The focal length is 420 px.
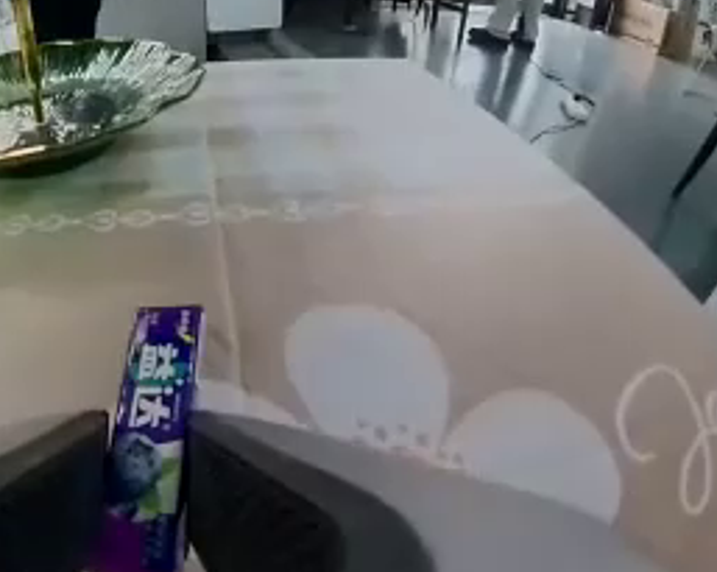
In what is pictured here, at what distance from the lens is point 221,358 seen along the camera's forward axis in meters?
0.152

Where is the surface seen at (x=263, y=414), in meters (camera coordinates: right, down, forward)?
(-0.029, 0.043, 0.140)

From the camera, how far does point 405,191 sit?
262mm

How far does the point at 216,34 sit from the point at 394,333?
2.930 m

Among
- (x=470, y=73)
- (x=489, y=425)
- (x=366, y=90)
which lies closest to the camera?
(x=489, y=425)

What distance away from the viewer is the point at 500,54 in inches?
107.35

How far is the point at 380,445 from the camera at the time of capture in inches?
5.71

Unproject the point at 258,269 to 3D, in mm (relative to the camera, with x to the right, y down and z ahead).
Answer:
(-44, -7, 189)

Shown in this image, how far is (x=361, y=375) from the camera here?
0.162 meters

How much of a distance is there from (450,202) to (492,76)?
7.795 feet

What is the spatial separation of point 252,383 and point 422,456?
61mm

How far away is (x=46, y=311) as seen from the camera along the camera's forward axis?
14.1 cm

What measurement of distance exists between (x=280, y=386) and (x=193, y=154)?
0.174 metres

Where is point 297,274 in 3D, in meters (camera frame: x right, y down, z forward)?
(-0.027, -0.005, 0.192)

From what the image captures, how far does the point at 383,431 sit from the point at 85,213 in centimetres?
17.7

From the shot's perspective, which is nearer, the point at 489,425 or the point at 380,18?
the point at 489,425

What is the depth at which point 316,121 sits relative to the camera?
0.316 metres

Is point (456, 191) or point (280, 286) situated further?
point (456, 191)

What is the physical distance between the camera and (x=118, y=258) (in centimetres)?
17.2

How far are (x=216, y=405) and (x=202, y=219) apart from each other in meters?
0.107

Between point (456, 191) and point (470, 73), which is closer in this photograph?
point (456, 191)

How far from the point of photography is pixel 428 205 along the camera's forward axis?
10.01 inches

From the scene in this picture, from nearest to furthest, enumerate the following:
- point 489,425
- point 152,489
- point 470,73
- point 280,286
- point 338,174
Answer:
point 152,489
point 489,425
point 280,286
point 338,174
point 470,73
